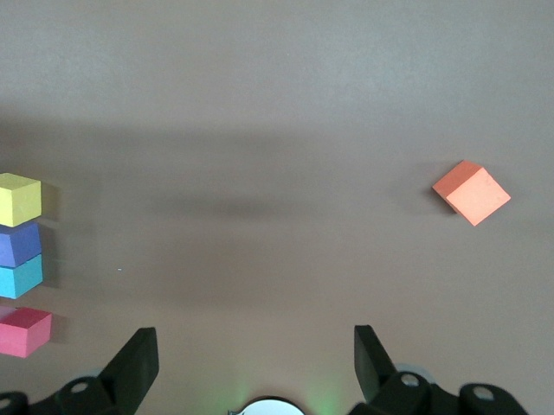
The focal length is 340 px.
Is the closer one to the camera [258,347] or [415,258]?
[415,258]

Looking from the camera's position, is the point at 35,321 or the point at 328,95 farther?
the point at 35,321

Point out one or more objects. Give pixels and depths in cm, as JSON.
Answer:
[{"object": "orange block", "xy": [472, 193], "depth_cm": 45.5}]

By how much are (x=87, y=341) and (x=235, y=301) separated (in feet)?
1.06

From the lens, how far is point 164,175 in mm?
542

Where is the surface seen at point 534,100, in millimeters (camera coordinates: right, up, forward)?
(353, 150, 458)

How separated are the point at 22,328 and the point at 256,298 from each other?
0.42 metres

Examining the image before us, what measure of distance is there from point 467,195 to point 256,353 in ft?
1.50

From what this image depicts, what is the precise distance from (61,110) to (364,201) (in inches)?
19.67

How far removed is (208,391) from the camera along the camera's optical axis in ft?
2.22

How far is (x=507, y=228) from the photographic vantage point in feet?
1.70

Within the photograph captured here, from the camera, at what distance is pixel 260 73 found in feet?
1.58

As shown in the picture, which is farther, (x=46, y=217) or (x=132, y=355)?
(x=46, y=217)

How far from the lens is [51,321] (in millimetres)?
659

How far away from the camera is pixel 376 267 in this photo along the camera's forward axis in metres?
0.56

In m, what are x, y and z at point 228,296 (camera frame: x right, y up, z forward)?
(-0.090, -0.158, 0.601)

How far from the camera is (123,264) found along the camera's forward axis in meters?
0.60

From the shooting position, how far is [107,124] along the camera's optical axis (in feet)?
1.72
